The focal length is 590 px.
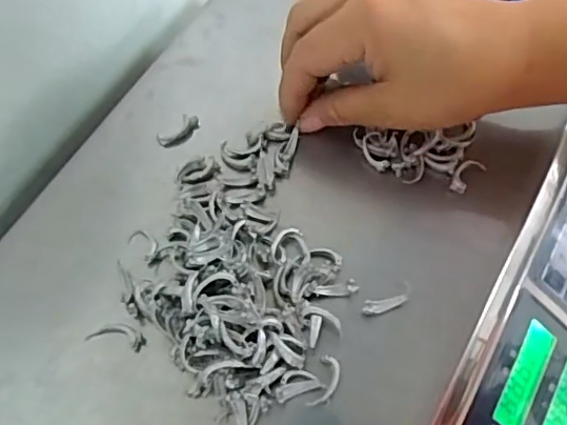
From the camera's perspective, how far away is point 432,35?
247 millimetres

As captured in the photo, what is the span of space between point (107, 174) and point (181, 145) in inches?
1.61

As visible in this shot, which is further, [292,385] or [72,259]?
[72,259]

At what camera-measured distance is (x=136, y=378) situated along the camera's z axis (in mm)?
260

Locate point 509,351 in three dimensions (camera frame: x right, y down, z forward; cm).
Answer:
(11.2, 6.9, 29.2)

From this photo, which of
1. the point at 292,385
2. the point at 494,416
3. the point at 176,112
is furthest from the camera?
the point at 176,112

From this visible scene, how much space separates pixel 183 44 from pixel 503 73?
186mm

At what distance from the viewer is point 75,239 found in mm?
295

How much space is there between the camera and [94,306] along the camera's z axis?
10.87 inches

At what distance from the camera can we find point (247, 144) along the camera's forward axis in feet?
1.02

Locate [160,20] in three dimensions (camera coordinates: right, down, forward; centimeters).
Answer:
(-8.6, -13.4, 41.1)

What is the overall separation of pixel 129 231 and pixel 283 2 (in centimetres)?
16.9

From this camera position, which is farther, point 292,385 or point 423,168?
point 423,168

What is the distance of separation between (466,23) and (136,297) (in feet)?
0.62

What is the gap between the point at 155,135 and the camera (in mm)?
319

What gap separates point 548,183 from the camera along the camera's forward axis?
30.7 centimetres

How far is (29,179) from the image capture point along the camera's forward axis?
1.174 feet

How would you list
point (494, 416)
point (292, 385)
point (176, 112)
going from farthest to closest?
point (176, 112)
point (494, 416)
point (292, 385)

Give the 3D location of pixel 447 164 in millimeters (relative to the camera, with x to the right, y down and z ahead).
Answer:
(83, -24, 298)

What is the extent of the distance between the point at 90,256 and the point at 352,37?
16.2cm

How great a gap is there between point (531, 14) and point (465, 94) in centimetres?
4.3

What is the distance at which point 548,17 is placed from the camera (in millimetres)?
246

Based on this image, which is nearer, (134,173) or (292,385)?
(292,385)
